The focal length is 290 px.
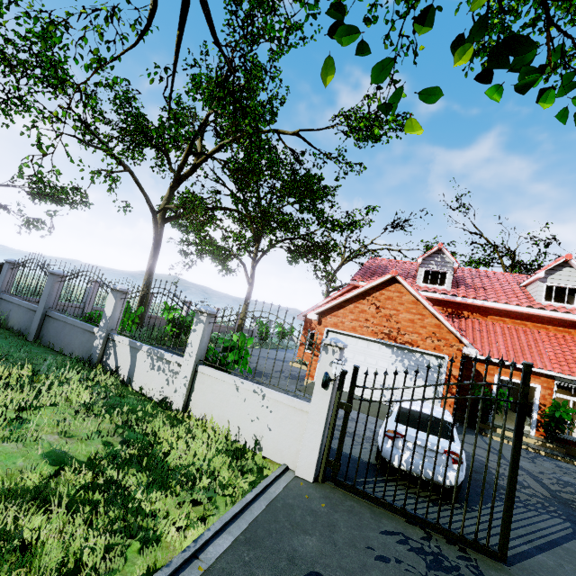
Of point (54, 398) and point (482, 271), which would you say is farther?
point (482, 271)

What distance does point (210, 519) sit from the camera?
3.79 meters

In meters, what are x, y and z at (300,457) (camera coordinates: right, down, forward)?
(0.23, 3.19, 5.41)

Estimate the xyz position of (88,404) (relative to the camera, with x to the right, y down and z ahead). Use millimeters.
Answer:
(-3856, 2254, 5570)

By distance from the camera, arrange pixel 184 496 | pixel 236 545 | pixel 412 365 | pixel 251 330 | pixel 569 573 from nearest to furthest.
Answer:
pixel 236 545 < pixel 184 496 < pixel 569 573 < pixel 412 365 < pixel 251 330

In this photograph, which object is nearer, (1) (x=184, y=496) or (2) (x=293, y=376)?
(1) (x=184, y=496)

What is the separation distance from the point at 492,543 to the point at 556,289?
16.0m

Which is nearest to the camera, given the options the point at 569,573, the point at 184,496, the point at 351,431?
the point at 184,496

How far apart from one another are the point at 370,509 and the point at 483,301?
587 inches

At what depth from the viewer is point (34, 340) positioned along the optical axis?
9477 millimetres

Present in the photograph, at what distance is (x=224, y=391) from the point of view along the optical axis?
645cm

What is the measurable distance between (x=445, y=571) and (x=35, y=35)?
1508 cm

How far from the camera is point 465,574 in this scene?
12.6ft

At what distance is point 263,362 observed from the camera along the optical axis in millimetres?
17641

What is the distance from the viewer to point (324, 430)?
17.8 feet

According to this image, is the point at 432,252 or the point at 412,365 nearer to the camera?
the point at 412,365

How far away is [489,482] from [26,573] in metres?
8.96

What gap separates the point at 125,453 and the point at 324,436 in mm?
3406

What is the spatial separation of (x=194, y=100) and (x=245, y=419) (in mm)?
9581

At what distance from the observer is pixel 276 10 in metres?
10.5

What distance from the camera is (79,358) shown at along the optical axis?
26.4 ft

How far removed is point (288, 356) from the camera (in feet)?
77.3

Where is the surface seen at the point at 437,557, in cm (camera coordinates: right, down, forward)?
(210, 378, 404)
